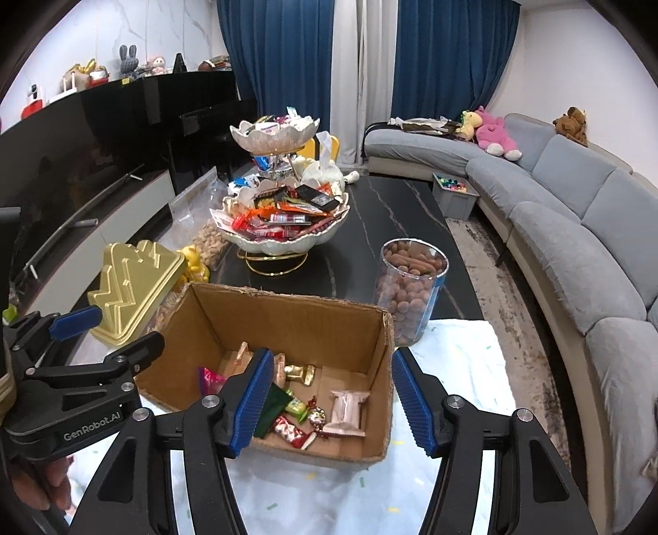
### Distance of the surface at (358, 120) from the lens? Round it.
approximately 201cm

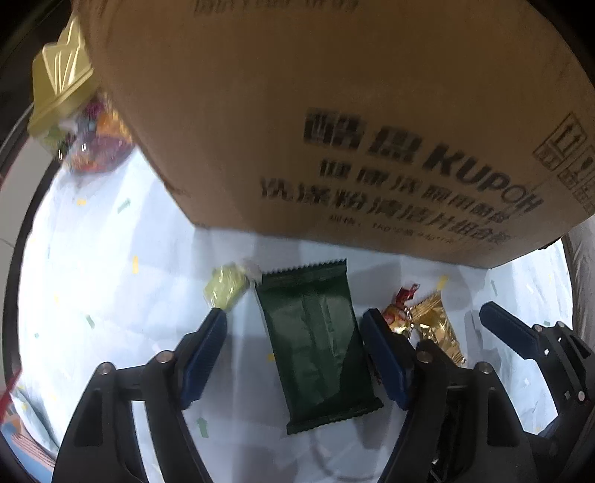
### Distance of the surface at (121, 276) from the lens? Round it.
approximately 13cm

